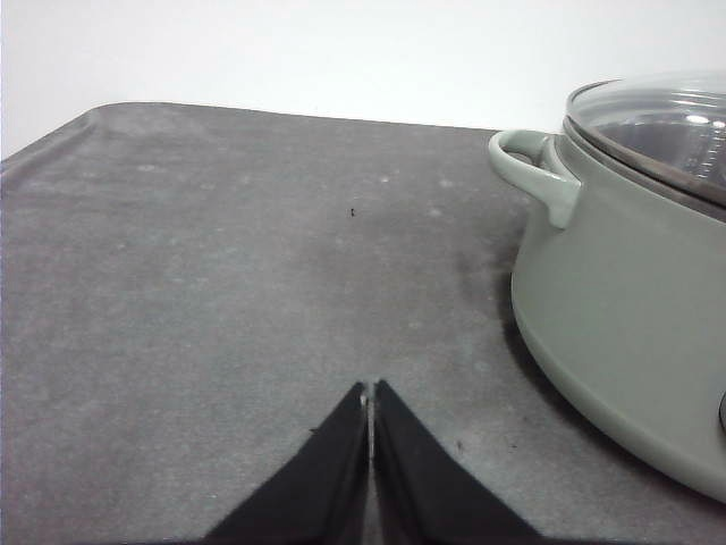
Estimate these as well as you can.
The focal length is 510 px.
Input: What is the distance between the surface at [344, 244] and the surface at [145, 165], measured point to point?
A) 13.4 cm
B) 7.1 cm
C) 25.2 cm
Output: C
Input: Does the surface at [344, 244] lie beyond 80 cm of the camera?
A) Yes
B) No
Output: B
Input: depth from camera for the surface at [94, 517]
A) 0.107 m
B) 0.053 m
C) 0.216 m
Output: C
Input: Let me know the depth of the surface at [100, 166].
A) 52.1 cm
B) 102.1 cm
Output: A
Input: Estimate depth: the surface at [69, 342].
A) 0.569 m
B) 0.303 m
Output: B
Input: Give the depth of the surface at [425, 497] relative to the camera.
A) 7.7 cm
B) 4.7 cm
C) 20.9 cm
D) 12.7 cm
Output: A
